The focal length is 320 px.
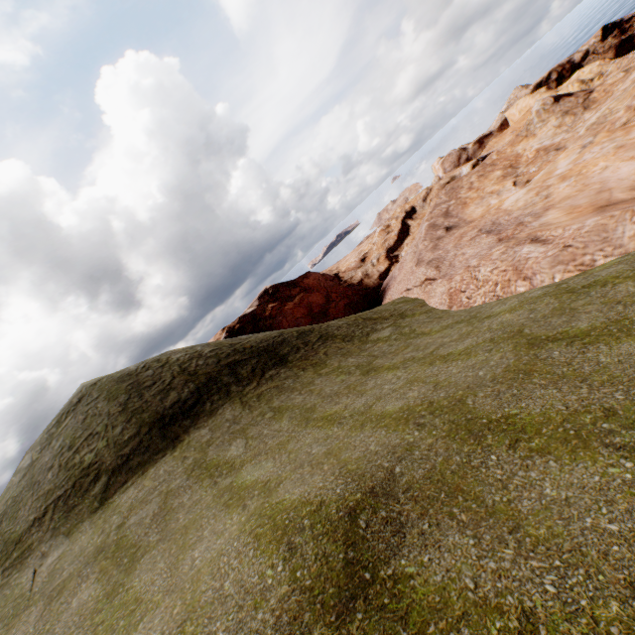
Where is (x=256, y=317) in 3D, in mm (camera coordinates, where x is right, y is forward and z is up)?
(-5973, 31078, 49)

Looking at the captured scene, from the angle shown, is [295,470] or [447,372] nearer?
[295,470]

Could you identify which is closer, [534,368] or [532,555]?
[532,555]

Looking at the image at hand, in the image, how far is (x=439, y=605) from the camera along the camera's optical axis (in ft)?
10.4

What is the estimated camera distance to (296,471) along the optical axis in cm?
722

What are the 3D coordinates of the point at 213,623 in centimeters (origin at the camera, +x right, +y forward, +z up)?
(-131, 401, -387)

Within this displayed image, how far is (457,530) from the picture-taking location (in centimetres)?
388

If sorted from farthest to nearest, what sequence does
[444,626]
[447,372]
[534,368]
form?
1. [447,372]
2. [534,368]
3. [444,626]

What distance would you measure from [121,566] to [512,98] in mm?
90826

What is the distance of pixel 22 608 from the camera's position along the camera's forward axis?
8.94 metres

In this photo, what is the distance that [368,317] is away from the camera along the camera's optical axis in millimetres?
20625

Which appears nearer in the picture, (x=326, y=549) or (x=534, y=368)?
(x=326, y=549)

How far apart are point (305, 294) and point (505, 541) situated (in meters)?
32.6

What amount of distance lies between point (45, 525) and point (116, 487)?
9.03 ft

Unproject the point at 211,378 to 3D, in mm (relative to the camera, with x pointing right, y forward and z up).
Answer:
(-5424, 16297, -3132)

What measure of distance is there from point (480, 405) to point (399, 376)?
4.12 m

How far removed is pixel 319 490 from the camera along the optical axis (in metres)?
5.56

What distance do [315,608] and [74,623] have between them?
7162 millimetres

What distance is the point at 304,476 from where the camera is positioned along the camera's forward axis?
670 cm

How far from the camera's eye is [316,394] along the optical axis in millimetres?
12484

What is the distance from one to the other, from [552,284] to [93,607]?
1538 centimetres

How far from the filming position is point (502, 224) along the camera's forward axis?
1775 cm

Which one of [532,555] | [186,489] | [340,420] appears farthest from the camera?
[186,489]
